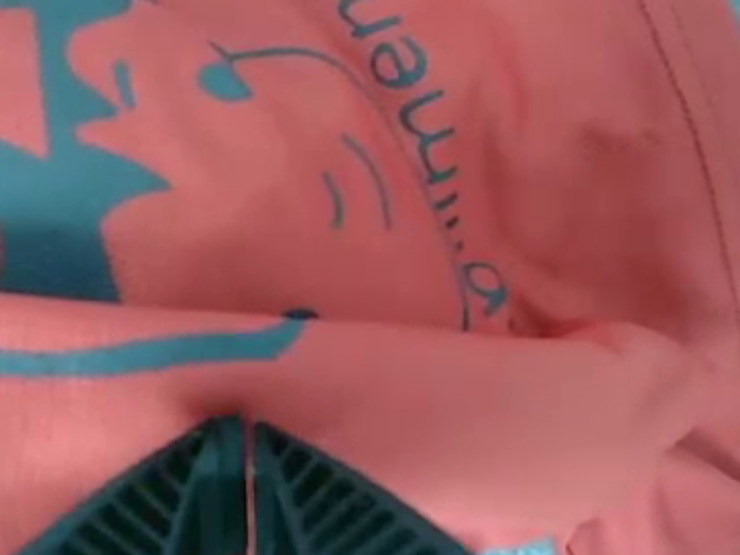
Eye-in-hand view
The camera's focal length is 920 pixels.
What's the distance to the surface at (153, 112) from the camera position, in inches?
Depth: 6.1 in.
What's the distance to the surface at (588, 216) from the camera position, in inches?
Depth: 9.3 in.
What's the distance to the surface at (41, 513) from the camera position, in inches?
Depth: 4.6 in.
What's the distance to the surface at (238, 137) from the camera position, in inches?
Depth: 6.5 in.
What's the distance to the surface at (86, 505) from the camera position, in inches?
Depth: 4.1 in.
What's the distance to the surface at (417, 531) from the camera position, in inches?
Depth: 4.1 in.
